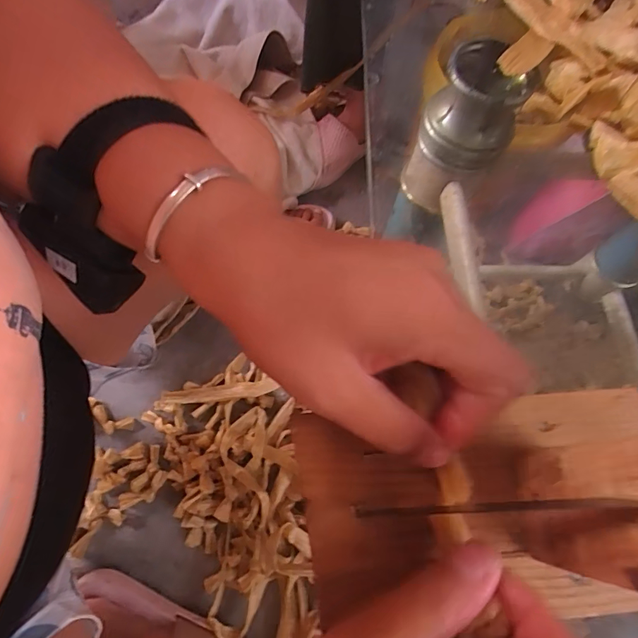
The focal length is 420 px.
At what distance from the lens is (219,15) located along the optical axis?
2.831 feet

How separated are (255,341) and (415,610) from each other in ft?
0.34

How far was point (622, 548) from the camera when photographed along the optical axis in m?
0.12

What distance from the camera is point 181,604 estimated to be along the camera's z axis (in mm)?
551

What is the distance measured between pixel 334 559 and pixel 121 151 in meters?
0.19

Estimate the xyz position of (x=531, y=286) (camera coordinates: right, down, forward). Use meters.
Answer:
(0.391, -0.060, 0.766)

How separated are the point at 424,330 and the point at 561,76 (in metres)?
0.30

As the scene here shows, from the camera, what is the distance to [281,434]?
0.62 meters

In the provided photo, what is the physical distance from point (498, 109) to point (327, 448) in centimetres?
30.1

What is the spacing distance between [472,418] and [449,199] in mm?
304

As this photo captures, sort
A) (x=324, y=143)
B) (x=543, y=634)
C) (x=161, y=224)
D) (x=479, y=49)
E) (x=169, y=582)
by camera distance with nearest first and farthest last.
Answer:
1. (x=543, y=634)
2. (x=161, y=224)
3. (x=479, y=49)
4. (x=169, y=582)
5. (x=324, y=143)

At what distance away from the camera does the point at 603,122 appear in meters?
0.30

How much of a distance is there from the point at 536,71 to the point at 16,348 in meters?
0.40

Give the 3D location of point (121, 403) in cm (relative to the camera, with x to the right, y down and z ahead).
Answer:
(-30.9, 13.2, 65.0)

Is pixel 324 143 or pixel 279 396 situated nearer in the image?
pixel 279 396

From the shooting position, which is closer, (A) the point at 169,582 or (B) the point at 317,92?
(A) the point at 169,582

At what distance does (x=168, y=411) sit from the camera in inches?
25.06

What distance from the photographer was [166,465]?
606 mm

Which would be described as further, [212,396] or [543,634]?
[212,396]

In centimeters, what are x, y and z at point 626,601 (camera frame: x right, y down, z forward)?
(12.1, 11.2, 16.4)

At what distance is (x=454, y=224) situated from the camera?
0.45 metres

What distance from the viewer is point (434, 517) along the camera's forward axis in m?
0.17

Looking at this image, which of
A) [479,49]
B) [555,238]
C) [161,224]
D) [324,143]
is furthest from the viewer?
[324,143]
